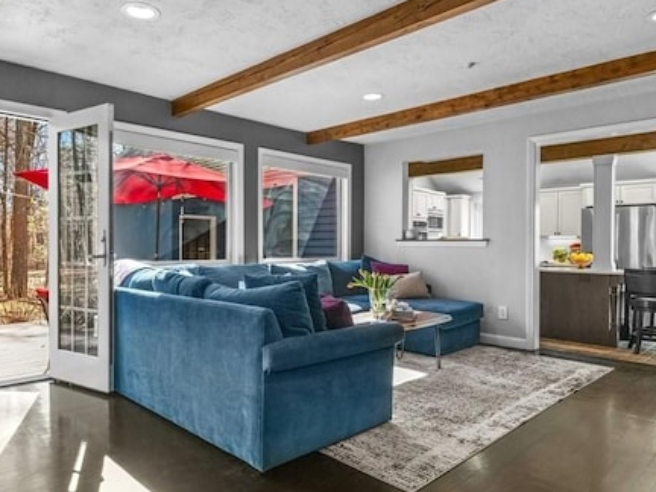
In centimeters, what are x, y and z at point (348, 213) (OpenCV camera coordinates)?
(25, -43, 669)

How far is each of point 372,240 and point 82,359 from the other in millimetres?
4098

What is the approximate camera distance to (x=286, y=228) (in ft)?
20.7

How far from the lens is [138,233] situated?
17.6 feet

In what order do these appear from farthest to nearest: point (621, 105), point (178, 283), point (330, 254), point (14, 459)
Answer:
point (330, 254) > point (621, 105) > point (178, 283) > point (14, 459)

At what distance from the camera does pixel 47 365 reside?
4.37 metres

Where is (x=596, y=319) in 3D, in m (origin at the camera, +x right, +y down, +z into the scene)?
(2.89, 0.81, 5.69)

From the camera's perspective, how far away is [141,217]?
213 inches

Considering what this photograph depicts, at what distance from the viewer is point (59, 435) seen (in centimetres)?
279

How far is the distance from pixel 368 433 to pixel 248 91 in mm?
2776

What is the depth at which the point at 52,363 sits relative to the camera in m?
3.91

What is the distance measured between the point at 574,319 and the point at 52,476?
540cm

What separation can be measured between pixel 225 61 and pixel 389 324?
2.33 m

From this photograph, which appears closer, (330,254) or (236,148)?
(236,148)

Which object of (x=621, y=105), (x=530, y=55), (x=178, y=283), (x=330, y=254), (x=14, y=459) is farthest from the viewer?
(x=330, y=254)

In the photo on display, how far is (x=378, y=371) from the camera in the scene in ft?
9.88

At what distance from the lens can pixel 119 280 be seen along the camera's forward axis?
3.99 m

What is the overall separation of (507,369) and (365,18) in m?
3.14

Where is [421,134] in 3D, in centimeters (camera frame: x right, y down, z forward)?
(112, -137, 626)

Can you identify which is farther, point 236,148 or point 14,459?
point 236,148

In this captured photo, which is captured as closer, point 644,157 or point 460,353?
point 460,353

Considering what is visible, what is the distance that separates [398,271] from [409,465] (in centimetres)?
382

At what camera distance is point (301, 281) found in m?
2.82
